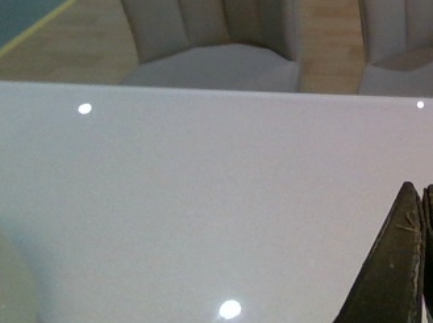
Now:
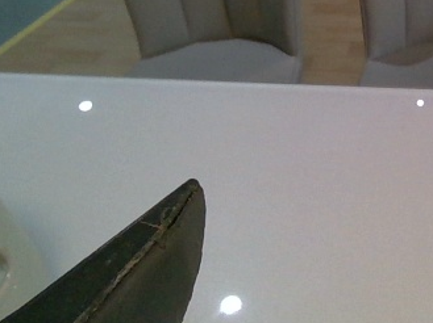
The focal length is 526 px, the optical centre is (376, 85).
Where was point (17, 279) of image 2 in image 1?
[6, 298]
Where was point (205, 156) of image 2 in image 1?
[203, 167]
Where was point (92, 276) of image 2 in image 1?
on the gripper
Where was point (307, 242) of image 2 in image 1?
[305, 255]
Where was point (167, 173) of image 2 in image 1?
[163, 184]
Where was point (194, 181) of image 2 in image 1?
on the gripper
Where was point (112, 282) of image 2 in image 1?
on the gripper
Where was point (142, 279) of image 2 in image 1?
on the gripper
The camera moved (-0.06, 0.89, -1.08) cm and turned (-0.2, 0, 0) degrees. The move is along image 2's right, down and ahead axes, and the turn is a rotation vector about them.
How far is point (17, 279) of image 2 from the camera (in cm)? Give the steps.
Same point in image 1: (6, 298)
Lens distortion: too large to triangulate
Estimated depth ≈ 39.2 cm
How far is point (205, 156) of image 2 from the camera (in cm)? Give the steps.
Same point in image 1: (203, 167)
Lens distortion: small
Corrected for the turn = (203, 167) rotated by (0.2, 0, 0) degrees = (203, 165)
Parallax in y = 165 - 156 = 9 px, too small to triangulate
Estimated depth ≈ 65.5 cm
